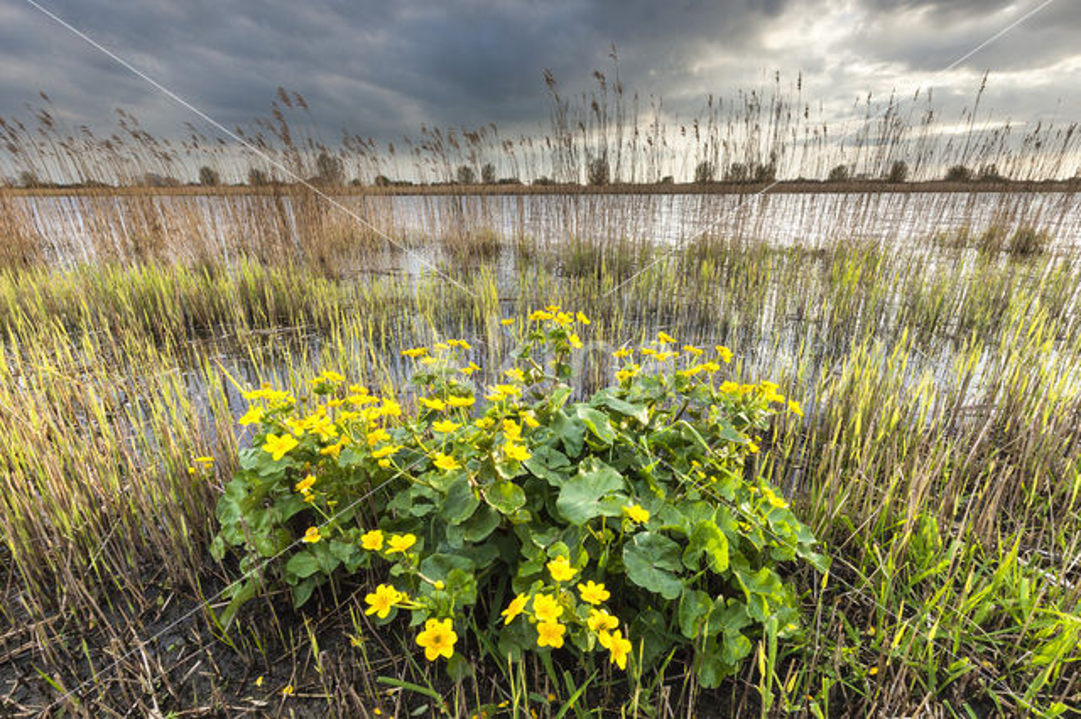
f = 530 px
Query: Tell me how wide the green leaf near (654, 564) is. Roughly is fine. Reply in plain English.
Result: Looks like 7 cm.
Query: Between the yellow flower cluster near (556, 613) and the green leaf near (654, 564), which is at greater depth? Reply in plain English.
Result: The green leaf is further.
Query: Can you estimate how far the yellow flower cluster near (556, 613) is from the green leaf near (654, 564)? Roughly is fine. Reply in plain English.
Result: Somewhere around 13 cm.
Query: How big is the yellow flower cluster near (556, 613) along its longest side? Roughly is fine. Reply in plain English.
Result: It comes to about 11 cm.
